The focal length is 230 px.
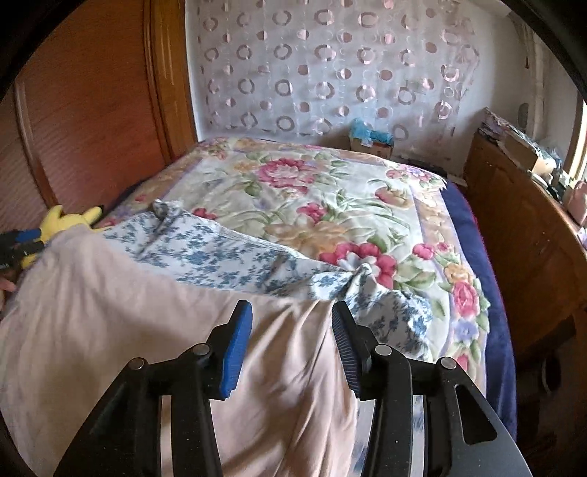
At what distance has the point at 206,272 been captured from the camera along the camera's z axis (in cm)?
52.9

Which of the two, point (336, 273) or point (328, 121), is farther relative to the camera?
point (328, 121)

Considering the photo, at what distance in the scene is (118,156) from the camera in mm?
705

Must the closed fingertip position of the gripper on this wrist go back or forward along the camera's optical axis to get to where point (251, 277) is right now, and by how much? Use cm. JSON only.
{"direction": "forward", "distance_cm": 38.5}

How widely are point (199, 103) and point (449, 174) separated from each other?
7.470 feet

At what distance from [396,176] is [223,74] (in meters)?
1.59

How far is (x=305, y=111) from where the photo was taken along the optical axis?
5.032 feet

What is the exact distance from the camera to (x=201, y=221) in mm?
664

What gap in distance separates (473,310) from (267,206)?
754mm

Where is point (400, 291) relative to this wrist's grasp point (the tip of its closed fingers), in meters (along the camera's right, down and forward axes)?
(0.275, 0.067, 0.400)

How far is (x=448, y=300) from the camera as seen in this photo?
0.51 metres

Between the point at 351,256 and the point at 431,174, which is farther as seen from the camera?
the point at 431,174

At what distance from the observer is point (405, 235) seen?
0.69 m

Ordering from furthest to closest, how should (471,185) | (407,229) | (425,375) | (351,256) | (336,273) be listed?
(471,185) > (407,229) > (351,256) > (336,273) > (425,375)

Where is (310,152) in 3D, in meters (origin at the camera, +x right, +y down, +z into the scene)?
(0.096, -0.522, 1.122)

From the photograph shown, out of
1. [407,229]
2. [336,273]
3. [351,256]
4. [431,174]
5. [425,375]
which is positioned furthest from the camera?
[431,174]

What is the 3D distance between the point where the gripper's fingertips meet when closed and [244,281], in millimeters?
396

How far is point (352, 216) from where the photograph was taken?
0.75m

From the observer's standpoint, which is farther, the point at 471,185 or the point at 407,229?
the point at 471,185

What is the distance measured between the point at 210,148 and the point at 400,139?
1381mm

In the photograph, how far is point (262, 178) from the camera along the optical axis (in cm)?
92.8

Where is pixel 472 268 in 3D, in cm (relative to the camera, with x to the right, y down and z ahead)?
(61.8, 6.1, 59.6)

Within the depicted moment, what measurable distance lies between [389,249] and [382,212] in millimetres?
195

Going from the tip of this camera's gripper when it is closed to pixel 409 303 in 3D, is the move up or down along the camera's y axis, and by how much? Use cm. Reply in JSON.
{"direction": "down", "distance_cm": 8.5}

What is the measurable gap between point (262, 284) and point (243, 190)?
0.49 metres

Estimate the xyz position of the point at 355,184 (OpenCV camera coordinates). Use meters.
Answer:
(0.269, -0.282, 0.907)

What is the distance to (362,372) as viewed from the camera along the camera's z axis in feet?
0.24
